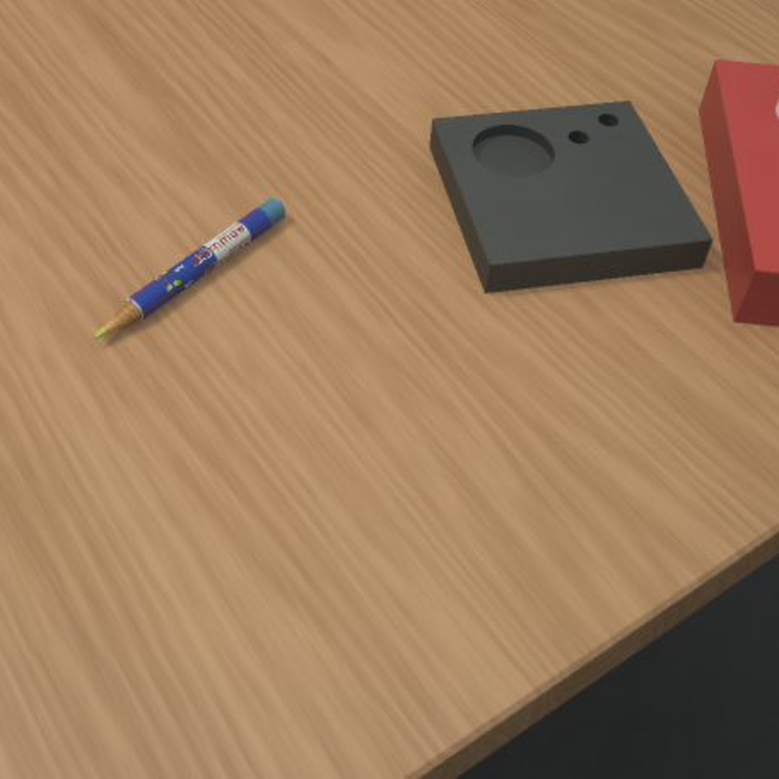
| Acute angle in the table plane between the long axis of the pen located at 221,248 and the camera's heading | 35 degrees |
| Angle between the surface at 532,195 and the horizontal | 0 degrees |
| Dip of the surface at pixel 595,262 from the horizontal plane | 89 degrees |
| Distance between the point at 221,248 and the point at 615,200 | 7 in |
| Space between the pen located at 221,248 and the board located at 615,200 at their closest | 3 in |
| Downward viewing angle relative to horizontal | 51 degrees |
